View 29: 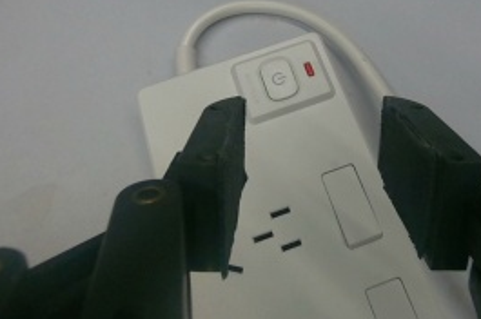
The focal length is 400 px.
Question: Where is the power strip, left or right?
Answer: right

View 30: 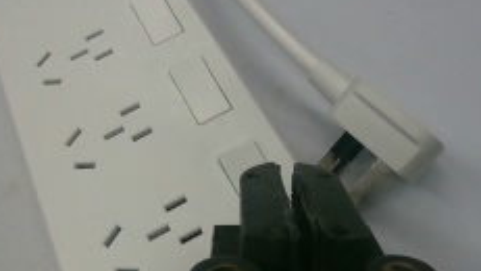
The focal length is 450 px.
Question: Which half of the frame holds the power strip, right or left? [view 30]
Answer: left

